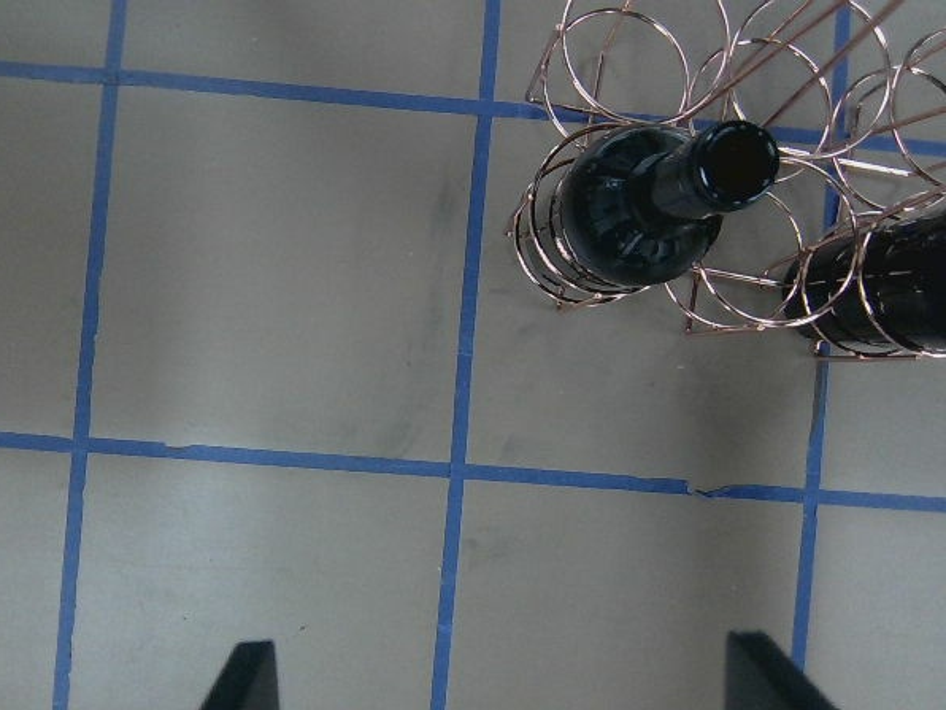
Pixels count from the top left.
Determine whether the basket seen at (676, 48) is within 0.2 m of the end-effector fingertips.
Nope

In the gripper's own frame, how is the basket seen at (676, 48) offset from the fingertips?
0.134 m to the right / 0.237 m up / 0.318 m forward

